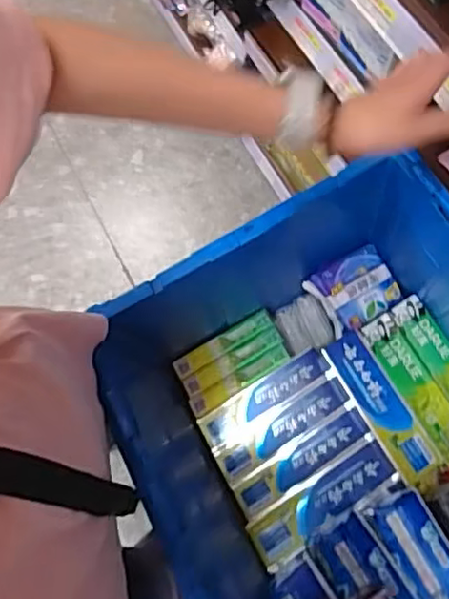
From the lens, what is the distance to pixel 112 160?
1.596 m

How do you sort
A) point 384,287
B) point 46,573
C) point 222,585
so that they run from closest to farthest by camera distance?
point 46,573
point 222,585
point 384,287

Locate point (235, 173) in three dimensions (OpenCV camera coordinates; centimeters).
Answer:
(3.1, -33.1, 153.1)

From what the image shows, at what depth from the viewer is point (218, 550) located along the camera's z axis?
0.786 meters

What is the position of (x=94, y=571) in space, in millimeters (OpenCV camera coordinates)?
(-86, 181, 486)

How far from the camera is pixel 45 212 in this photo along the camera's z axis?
159.5 cm

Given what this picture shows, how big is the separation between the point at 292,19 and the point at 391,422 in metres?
0.572

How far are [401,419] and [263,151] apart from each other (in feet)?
2.685

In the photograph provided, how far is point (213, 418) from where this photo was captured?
86.7 cm

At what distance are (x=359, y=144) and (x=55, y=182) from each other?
1314 millimetres

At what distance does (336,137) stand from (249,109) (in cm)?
6.7

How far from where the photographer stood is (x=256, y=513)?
827mm

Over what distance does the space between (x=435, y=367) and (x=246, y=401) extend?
0.257m

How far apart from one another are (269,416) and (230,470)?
0.082 metres

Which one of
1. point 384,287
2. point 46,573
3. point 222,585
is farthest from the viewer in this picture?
point 384,287

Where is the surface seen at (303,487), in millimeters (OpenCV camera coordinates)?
(106, 229, 828)

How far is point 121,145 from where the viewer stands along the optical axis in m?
1.594

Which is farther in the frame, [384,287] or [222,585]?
[384,287]

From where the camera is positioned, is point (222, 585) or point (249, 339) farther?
point (249, 339)

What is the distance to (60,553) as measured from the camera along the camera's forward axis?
1.445ft

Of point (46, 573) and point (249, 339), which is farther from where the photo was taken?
point (249, 339)

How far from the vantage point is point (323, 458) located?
0.834 metres

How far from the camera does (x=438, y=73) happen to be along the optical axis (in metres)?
0.432
